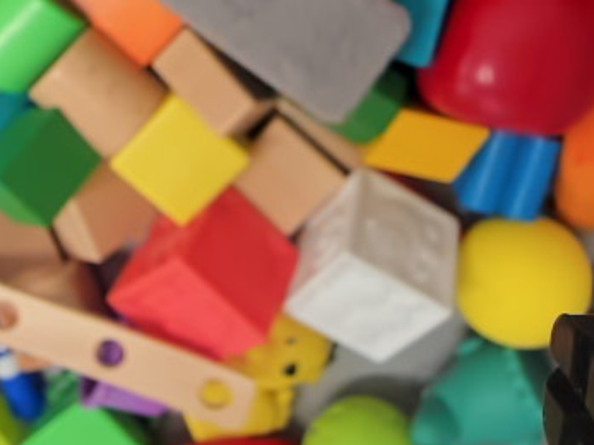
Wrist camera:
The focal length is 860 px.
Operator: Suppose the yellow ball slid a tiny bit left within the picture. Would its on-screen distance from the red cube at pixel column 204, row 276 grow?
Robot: no
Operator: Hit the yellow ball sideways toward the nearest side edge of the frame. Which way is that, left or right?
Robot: right
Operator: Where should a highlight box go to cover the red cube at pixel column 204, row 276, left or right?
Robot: left
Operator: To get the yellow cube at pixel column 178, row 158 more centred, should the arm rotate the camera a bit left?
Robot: yes
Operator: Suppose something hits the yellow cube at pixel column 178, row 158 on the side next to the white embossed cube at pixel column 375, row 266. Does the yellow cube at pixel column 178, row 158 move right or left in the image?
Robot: left
